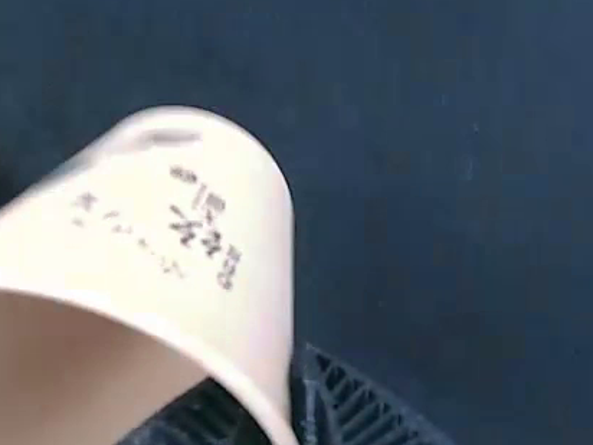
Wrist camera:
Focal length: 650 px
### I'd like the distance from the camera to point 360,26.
34.2 centimeters from the camera.

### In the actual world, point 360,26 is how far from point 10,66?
16.7 centimeters

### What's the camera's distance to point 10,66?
About 29.7 centimeters.

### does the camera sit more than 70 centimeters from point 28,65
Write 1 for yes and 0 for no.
0

